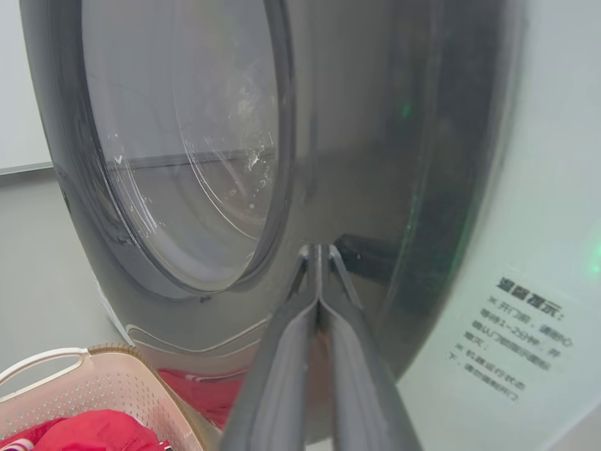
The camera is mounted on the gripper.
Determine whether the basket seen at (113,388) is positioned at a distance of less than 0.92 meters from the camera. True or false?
true

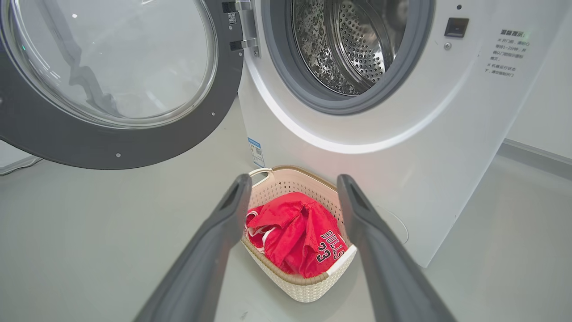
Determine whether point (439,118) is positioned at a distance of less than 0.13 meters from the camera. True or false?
false

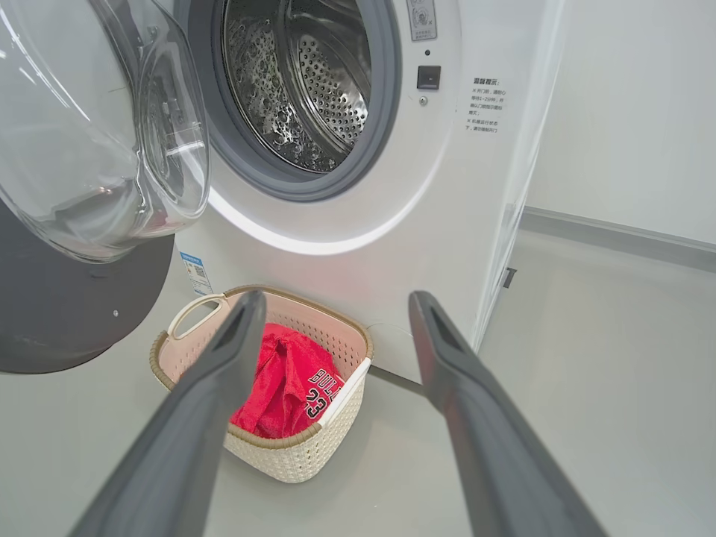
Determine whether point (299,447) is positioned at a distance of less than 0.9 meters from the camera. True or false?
true

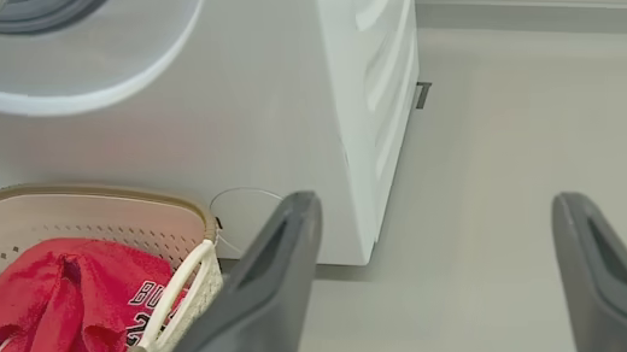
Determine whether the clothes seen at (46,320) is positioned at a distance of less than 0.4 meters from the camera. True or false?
false

